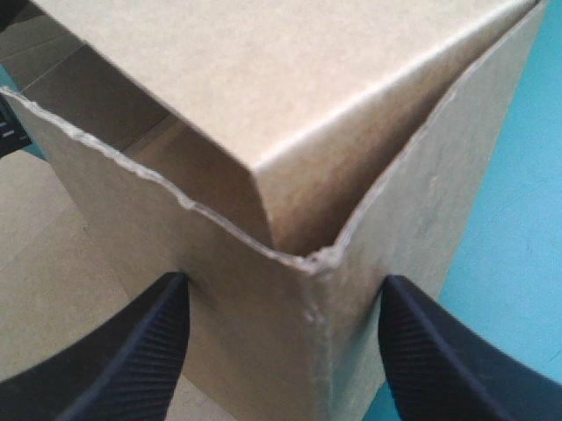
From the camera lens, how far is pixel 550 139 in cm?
27.7

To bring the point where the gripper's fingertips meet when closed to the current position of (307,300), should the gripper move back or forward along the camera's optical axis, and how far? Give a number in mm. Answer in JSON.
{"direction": "back", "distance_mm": 38}

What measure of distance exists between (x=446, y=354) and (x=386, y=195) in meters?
0.032

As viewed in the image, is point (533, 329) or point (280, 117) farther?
point (533, 329)

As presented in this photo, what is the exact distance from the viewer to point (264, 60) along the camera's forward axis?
0.327ft

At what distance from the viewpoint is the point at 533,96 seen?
294mm

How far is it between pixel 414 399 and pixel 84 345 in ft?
0.227

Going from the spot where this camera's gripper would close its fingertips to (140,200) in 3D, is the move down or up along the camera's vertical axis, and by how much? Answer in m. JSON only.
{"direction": "up", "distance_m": 0.030}

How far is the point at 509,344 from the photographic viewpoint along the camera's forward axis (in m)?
0.232

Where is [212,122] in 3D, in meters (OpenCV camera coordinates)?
(-0.014, -0.014, 0.087)

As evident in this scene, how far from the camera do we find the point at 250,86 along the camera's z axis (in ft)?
0.309

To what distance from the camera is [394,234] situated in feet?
0.355

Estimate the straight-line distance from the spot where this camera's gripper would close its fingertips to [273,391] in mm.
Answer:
39

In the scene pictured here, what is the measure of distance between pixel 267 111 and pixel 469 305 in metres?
0.207

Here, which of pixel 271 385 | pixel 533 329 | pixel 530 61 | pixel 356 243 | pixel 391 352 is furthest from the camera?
pixel 530 61

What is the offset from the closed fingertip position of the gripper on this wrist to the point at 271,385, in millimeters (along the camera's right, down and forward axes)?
(-4, 30, 16)

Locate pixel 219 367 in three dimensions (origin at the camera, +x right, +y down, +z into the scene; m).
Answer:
(-0.024, 0.071, 0.175)

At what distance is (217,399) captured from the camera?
23.3cm

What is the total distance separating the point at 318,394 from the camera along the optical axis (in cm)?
11.8

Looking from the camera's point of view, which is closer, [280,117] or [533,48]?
[280,117]

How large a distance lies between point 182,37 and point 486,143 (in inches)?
4.67

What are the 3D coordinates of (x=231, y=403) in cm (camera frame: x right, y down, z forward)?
(-2.3, 10.1, 20.8)

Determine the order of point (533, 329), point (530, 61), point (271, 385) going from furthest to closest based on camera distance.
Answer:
point (530, 61) > point (533, 329) > point (271, 385)

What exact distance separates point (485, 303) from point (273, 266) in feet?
0.669

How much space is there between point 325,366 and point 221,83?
0.071 meters

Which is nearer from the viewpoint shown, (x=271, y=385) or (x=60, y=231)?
(x=271, y=385)

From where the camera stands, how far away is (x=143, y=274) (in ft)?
0.537
